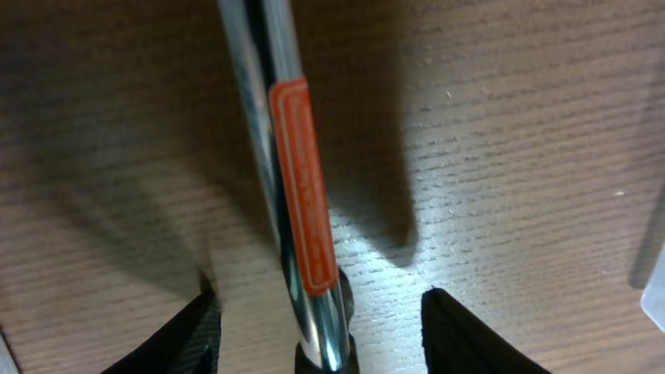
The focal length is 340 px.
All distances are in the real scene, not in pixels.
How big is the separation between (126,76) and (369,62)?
0.05 meters

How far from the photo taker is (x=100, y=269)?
0.09 metres

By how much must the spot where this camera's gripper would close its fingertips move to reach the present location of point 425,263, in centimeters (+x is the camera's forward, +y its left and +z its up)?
(1.1, -2.9, 1.0)

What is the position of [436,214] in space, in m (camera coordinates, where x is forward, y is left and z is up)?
(0.097, -0.029, -0.008)

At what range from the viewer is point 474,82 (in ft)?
0.26

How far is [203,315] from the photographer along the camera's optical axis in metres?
0.08

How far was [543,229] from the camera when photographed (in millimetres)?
107

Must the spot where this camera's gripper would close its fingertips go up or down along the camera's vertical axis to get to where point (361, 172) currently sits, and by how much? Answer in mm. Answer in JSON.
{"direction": "up", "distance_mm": 37}

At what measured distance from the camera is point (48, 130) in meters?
0.07

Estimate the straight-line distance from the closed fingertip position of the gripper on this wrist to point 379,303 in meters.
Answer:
0.03

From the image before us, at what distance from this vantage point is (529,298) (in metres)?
0.12

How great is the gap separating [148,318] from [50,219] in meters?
0.04

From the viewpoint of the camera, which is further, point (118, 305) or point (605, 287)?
point (605, 287)

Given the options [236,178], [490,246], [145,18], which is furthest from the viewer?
[490,246]

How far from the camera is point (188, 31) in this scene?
0.208 feet

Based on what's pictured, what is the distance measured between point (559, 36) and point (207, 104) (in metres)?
0.08

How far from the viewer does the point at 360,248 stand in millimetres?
99

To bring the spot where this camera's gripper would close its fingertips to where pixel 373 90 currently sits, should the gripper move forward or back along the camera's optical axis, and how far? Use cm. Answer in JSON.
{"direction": "back", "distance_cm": 2.0}

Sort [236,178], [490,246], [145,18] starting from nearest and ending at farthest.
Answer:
[145,18], [236,178], [490,246]

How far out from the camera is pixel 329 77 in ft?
0.23

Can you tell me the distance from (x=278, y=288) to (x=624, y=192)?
111 millimetres

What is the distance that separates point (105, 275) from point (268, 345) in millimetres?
57

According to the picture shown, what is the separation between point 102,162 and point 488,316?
0.436 ft

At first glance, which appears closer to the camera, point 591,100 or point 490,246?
point 591,100

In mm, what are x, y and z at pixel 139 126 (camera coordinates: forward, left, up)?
(72, 42, 13)

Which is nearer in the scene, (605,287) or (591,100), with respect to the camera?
(591,100)

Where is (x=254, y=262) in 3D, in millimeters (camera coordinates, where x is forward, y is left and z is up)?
(97, 23, -22)
